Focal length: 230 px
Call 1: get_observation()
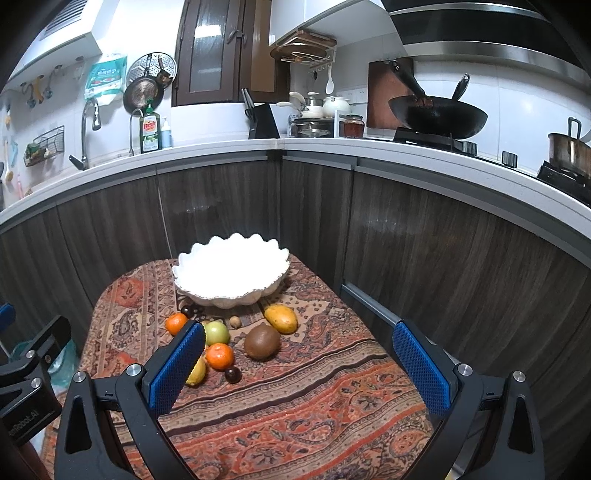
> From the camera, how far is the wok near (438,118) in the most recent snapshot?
17 inches
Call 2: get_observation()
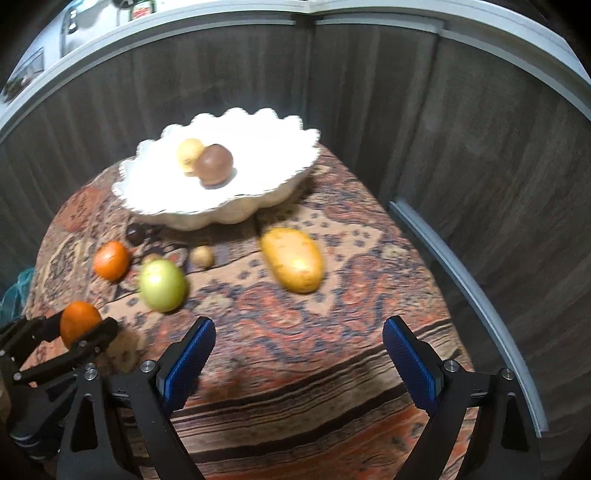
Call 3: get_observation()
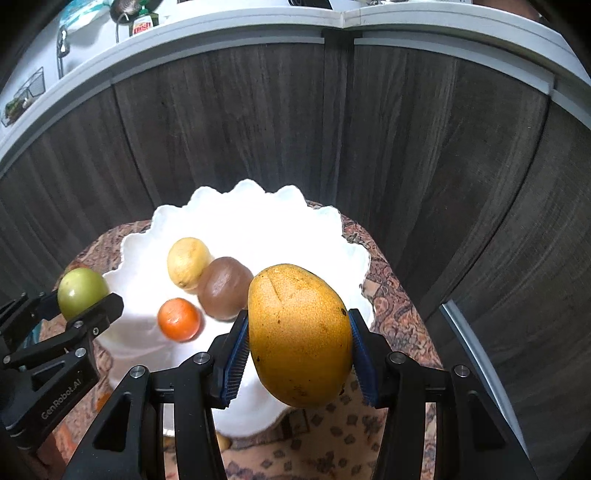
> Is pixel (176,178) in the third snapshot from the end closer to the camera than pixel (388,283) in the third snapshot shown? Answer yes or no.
No
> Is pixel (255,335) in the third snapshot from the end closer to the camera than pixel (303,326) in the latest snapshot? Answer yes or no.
No
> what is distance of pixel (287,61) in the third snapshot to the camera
12 inches
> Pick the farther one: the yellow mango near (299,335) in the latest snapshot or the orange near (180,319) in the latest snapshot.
The orange
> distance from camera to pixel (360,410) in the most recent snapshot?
7 inches
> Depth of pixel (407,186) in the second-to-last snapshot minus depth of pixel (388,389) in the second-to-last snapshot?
8 inches
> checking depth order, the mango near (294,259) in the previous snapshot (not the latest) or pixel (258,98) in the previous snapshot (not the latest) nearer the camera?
The mango near (294,259) in the previous snapshot (not the latest)
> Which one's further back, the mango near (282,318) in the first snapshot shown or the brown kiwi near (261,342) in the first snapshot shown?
The mango
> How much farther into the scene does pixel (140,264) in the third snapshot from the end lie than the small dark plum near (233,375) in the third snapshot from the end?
14 inches
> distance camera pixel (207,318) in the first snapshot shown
17 inches
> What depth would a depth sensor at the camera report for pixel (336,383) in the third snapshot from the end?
12 inches
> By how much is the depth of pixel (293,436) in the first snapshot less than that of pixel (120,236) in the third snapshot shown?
3 inches
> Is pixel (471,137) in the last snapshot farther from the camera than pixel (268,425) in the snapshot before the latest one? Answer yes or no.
Yes
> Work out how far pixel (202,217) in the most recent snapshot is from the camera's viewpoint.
11 inches
